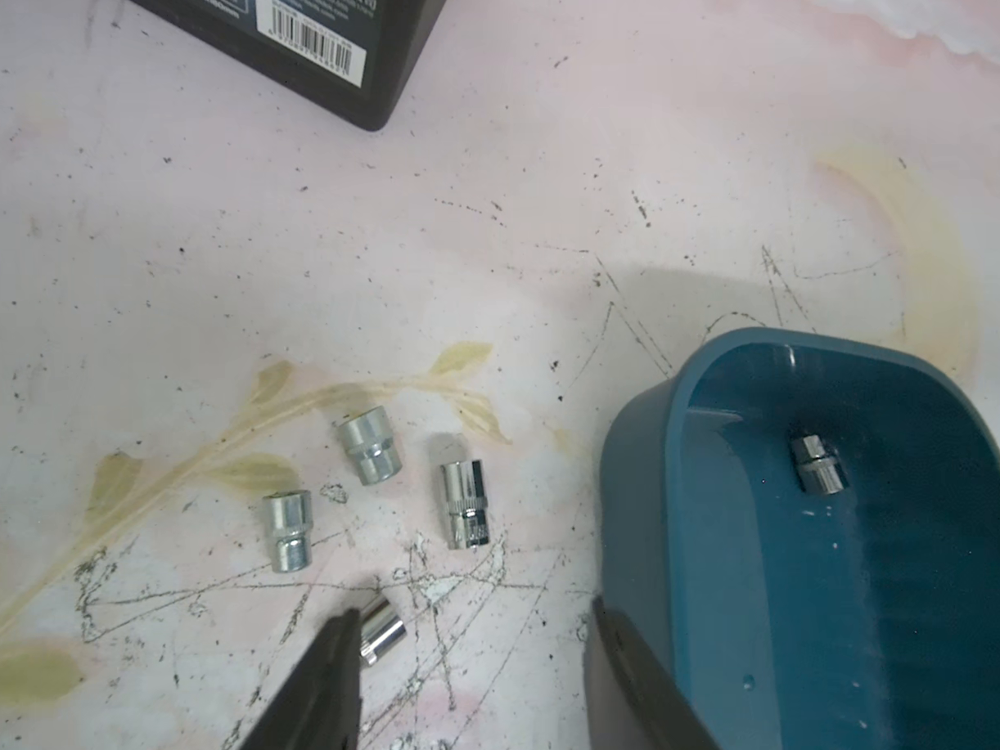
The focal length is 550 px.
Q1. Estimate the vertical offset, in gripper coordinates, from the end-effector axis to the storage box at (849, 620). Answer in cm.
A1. 13.4 cm down

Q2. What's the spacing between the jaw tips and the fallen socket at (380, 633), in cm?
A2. approximately 10.9 cm

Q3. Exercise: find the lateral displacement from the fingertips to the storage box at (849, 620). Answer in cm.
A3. 16.9 cm right

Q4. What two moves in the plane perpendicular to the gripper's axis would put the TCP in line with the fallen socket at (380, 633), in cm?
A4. 3.3 cm left; 8.3 cm down

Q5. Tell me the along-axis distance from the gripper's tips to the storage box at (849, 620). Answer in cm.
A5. approximately 10.6 cm

